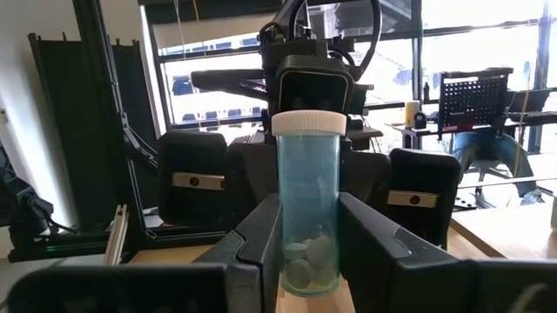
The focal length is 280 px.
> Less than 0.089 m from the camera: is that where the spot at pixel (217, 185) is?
no
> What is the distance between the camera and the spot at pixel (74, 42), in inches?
98.7 in
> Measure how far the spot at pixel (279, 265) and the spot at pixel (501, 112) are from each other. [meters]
2.810 m
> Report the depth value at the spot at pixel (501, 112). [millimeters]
2252 mm
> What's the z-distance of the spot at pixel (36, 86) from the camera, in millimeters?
2454 mm
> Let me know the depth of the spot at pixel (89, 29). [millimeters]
516 mm
